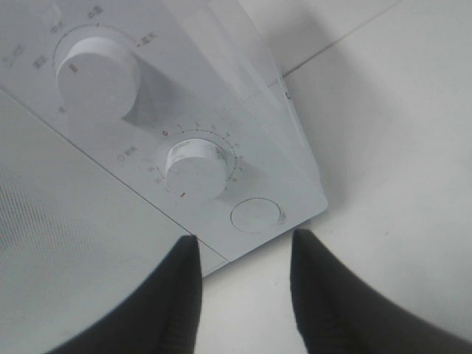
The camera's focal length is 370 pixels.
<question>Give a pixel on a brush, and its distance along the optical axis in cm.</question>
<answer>I can't answer that: there isn't a brush in the photo.</answer>
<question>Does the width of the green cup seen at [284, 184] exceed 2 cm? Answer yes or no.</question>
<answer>I can't tell, because I don't see any green cup.</answer>
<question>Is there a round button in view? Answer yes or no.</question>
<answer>yes</answer>
